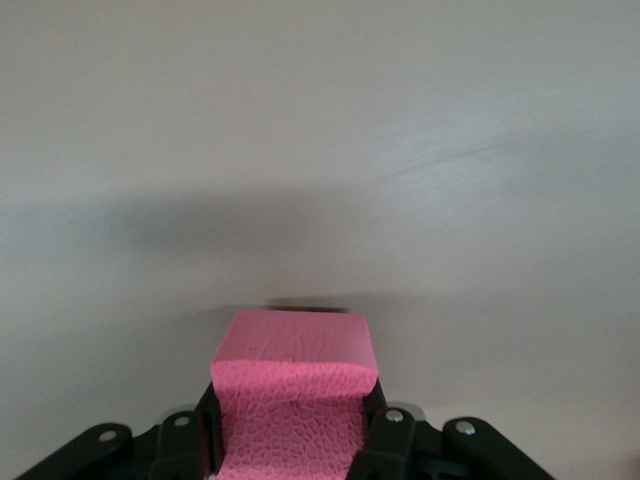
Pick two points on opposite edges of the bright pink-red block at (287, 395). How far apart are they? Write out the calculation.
Actual size: about 5.1 cm
Endpoints: (217, 395), (365, 395)
Size in pixels = 365 - 217 = 148 px
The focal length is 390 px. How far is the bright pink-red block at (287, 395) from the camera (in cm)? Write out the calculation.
Distance from the camera = focal length * actual size / size in pixels = 390 * 5.1 / 148 = 13.4 cm
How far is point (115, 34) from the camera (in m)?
0.19
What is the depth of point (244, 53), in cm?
18.7
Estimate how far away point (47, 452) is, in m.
0.21
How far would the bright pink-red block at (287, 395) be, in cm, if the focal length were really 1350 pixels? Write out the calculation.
Distance from the camera = focal length * actual size / size in pixels = 1350 * 5.1 / 148 = 46.5 cm
